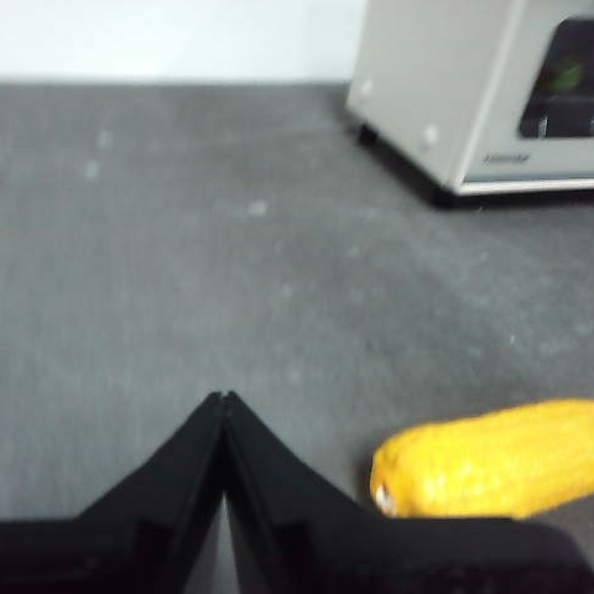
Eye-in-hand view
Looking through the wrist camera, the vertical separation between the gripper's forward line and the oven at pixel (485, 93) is 2.6 inches up.
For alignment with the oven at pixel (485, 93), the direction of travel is right.
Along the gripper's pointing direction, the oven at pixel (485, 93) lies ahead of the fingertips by 12.7 inches.
